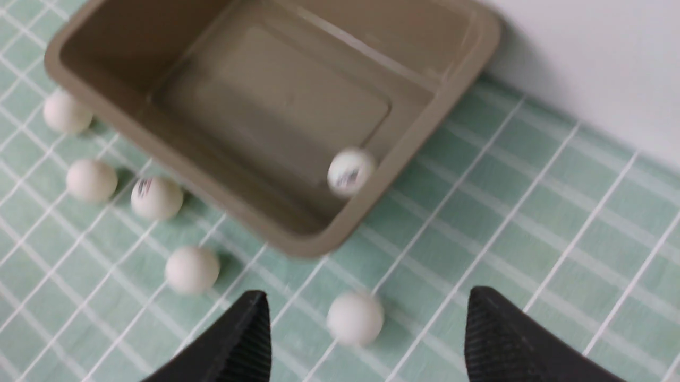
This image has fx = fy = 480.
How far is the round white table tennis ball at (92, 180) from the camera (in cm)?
43.5
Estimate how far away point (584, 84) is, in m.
0.34
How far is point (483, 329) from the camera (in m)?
0.10
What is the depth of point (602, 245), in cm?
35.7
